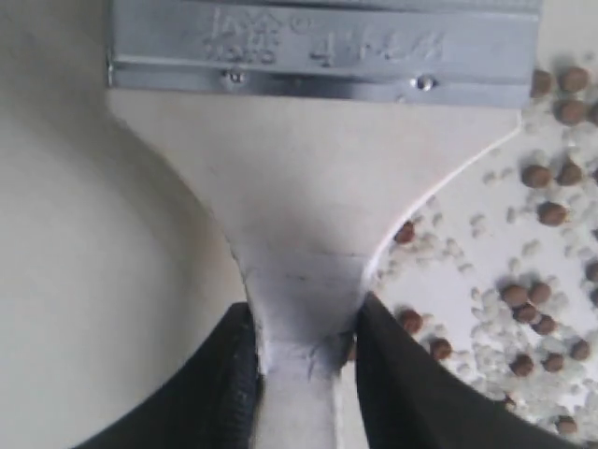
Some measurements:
Q1. How much farther into the scene does the spot at pixel (136, 213) lie than the silver ferrule at pixel (323, 46)?
(A) 1.3 cm
(B) 4.1 cm
(C) 2.3 cm
(D) 7.2 cm
A1. (B) 4.1 cm

Q2. How much farther into the scene does the beans at pixel (552, 214) lie than the spot at pixel (451, 115)?
(A) 3.2 cm
(B) 4.6 cm
A2. (B) 4.6 cm

Q3. How much farther into the scene does the spot at pixel (497, 200) lie than the spot at pixel (206, 89)?
(A) 4.5 cm
(B) 9.8 cm
A3. (A) 4.5 cm

